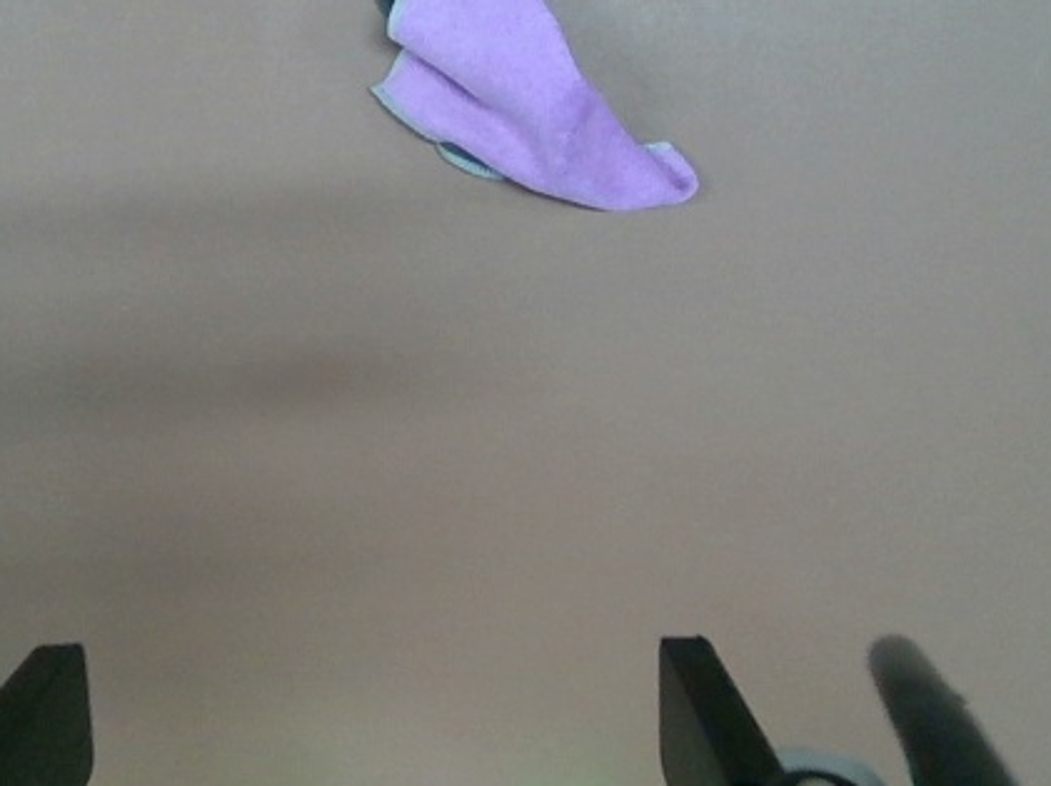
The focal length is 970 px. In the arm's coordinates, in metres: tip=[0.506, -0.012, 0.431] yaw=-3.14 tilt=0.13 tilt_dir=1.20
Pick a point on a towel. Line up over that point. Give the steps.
Towel: at (513, 43)
Going straight down, the gripper lands at: (450, 225)
Error right in the picture: about 0.036 m
Error up in the picture: about 0.106 m
Picture right, in the arm's axes = (cos(yaw), sin(yaw)) = (cos(-3.14), sin(-3.14)) = (-1.000, -0.002)
Picture up, in the arm's axes = (-sin(yaw), cos(yaw)) = (0.002, -1.000)
Move = error right * picture right + error up * picture up = 0.036 * (-1.000, -0.002) + 0.106 * (0.002, -1.000) = (-0.036, -0.106) m
Goal = tip + move = (0.506, -0.012) + (-0.036, -0.106) = (0.470, -0.118) m
Distance to move = sqrt((-0.036)^2 + (-0.106)^2) = 0.112 m
Lined up before moving (within 0.02 m)? 0.112 >= 0.02, so no
